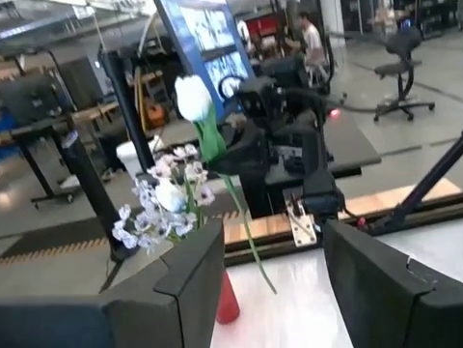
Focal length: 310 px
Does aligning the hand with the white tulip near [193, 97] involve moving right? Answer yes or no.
no
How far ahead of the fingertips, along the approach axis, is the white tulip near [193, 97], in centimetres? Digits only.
24.9
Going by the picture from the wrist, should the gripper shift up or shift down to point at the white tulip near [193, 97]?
up
